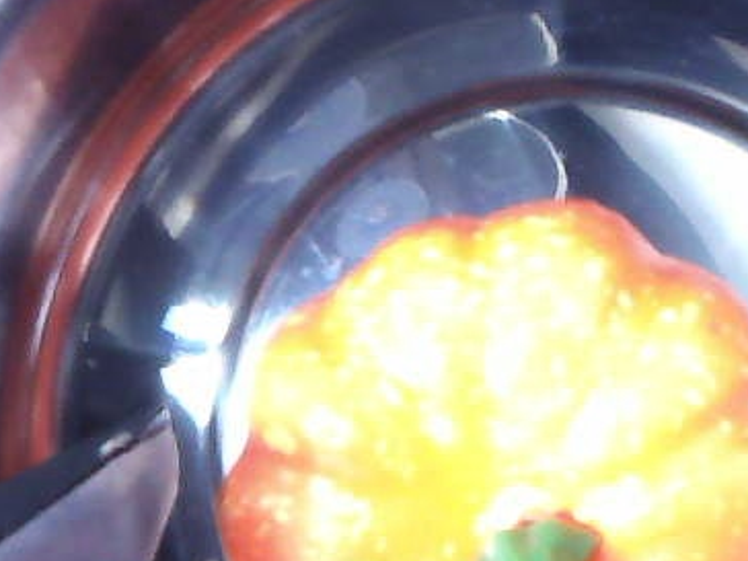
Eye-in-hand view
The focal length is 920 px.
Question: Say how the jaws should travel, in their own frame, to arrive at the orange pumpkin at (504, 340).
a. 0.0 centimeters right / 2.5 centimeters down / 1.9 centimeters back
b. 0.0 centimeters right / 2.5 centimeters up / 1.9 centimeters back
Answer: b

